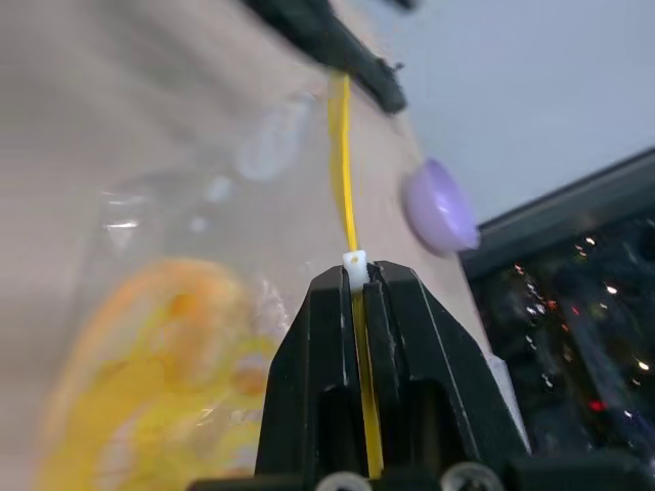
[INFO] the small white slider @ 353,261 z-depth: 0.091 m
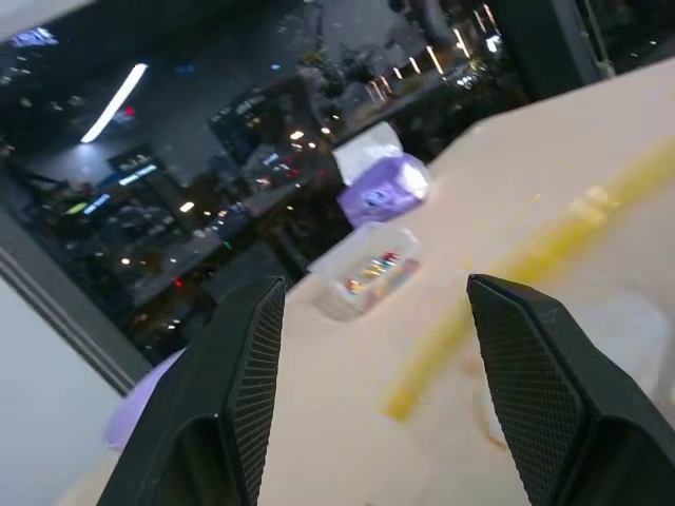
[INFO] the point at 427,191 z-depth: 0.591 m
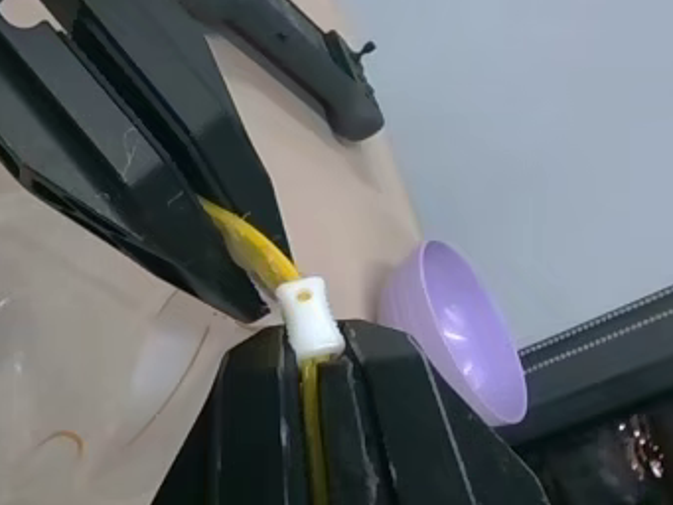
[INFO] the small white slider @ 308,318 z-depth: 0.084 m
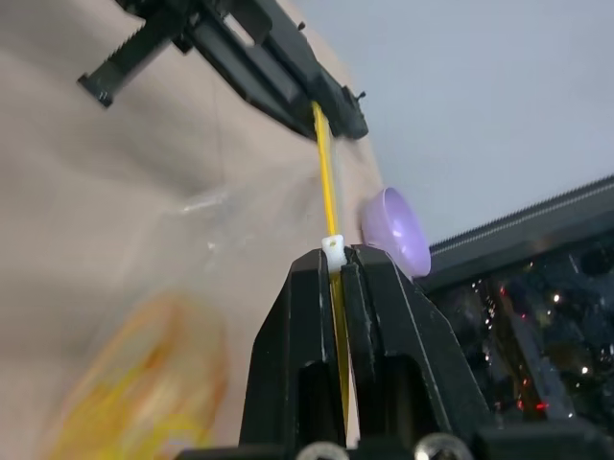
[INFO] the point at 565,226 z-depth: 0.701 m
